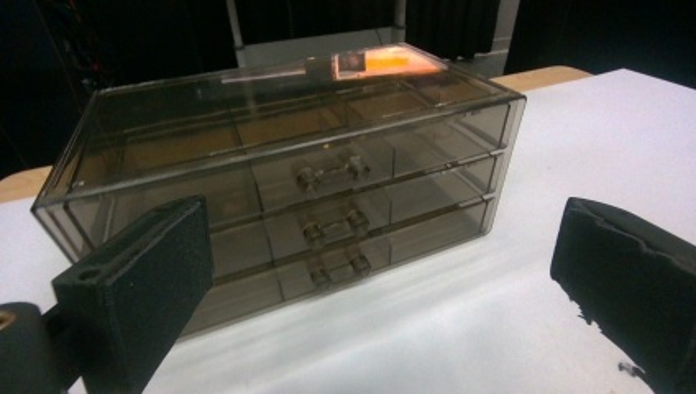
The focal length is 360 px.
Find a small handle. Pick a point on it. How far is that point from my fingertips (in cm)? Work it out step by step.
Where the fingertips would meet: pixel (378, 221), depth ≈ 11.4 cm
Small handle: pixel (329, 174), depth ≈ 17.4 cm
Forward = object depth - fingertip depth = 17.4 - 11.4 = 6.0 cm
Right of the fingertips ≈ -1.9 cm
Down from the fingertips ≈ -1.8 cm
Total distance = √(forward² + right² + down²) = √(6.0² + (-1.9)² + (-1.8)²) = 6.5 cm
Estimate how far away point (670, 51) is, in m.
0.868
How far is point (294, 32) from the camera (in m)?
1.827
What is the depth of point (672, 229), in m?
0.256
